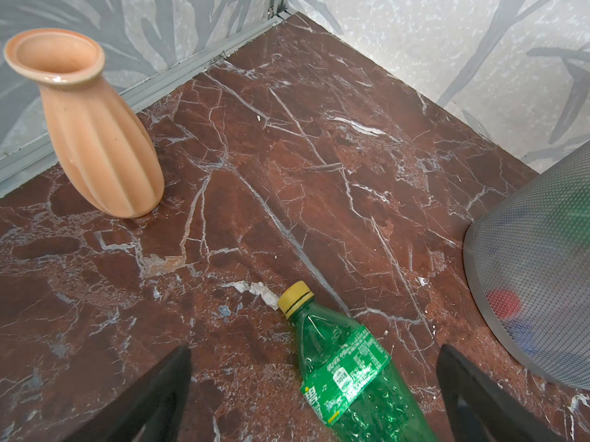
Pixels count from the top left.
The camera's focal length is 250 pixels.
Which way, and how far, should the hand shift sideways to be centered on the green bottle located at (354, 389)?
right: 3.3 cm
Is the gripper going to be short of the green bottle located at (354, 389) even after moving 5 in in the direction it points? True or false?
false
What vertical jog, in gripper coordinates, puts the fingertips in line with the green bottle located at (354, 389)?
down: 10.0 cm
